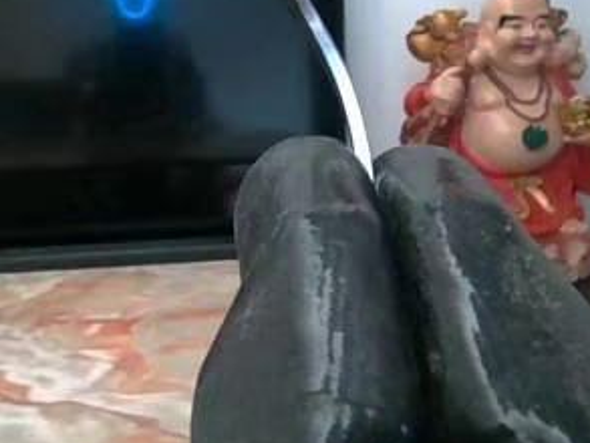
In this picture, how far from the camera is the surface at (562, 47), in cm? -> Looks like 132.2cm.
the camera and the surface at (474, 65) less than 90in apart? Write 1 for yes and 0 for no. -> 1
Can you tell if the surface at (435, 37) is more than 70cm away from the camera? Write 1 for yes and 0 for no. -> 1
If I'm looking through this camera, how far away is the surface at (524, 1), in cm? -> It's roughly 126.0cm from the lens.
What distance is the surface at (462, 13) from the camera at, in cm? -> 130.6cm from the camera.
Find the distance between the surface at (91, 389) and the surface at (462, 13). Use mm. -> 965mm
